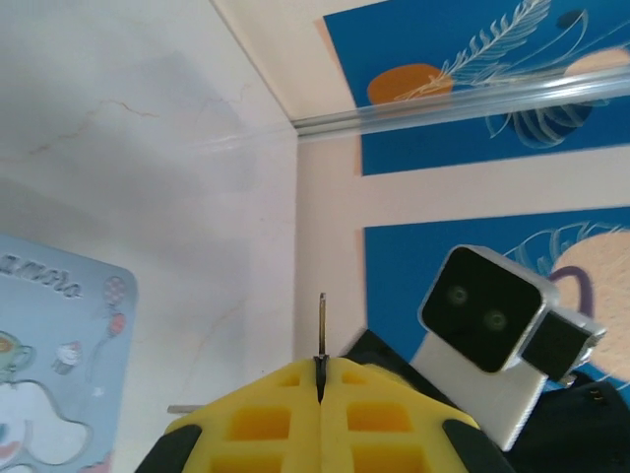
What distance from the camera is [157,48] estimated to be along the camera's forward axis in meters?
0.400

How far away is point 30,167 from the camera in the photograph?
0.856 feet

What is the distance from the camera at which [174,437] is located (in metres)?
0.060

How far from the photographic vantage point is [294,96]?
30.30 inches

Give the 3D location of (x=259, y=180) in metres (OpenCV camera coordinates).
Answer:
(-0.090, -0.088, 0.623)

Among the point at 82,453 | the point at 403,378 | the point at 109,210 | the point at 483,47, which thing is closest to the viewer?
the point at 403,378

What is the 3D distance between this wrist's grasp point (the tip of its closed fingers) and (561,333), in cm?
10.3

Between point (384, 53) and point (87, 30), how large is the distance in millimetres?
485

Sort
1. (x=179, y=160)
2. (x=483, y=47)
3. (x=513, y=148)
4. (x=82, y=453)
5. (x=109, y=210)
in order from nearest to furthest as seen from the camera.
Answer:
(x=82, y=453) → (x=109, y=210) → (x=179, y=160) → (x=483, y=47) → (x=513, y=148)

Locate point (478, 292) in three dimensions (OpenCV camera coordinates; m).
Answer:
(0.067, 0.023, 0.157)

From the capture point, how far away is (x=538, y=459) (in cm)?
18.9

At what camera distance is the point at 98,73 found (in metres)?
0.324

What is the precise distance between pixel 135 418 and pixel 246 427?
0.324m

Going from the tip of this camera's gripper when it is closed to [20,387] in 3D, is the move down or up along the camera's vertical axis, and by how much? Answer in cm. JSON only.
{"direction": "down", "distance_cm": 3.3}

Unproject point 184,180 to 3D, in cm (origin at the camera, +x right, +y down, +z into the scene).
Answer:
(-14.6, -6.1, 42.9)

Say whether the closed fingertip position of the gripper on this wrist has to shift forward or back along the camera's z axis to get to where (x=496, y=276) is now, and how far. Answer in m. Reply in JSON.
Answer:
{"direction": "forward", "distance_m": 0.060}

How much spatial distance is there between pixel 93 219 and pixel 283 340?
0.426 meters

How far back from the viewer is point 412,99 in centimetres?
78.5

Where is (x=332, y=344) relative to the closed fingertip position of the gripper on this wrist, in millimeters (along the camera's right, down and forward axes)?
(30, 170, 640)

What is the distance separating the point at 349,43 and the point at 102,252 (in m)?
0.519

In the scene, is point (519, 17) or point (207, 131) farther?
point (519, 17)

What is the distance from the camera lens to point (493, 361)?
6.06 inches

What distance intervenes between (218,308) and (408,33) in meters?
0.515

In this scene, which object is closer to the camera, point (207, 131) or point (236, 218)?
point (207, 131)

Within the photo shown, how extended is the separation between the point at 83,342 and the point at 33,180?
13.1 centimetres

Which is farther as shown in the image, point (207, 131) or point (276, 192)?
point (276, 192)

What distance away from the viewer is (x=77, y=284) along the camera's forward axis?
0.203 meters
